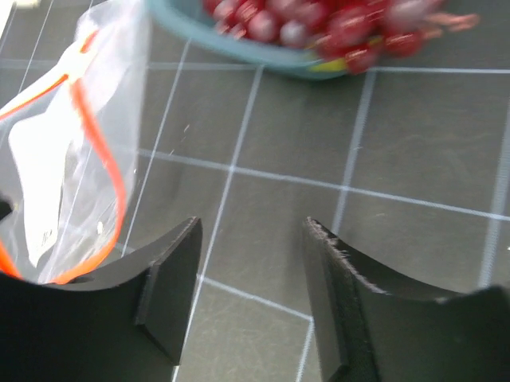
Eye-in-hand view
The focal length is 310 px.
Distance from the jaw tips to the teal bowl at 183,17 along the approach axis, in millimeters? 204
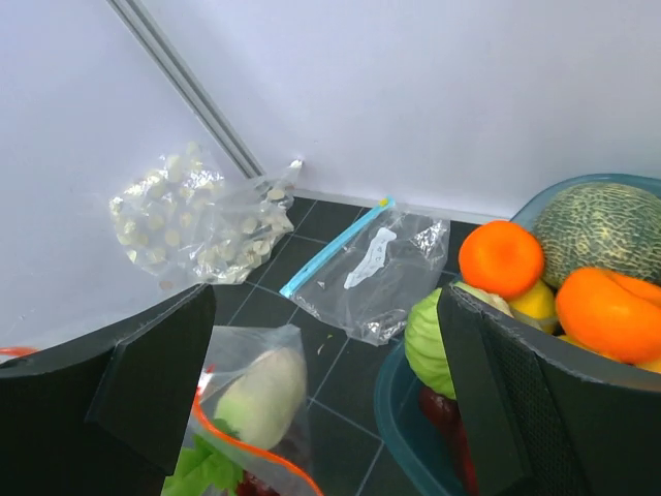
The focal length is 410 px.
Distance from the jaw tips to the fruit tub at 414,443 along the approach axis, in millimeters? 11
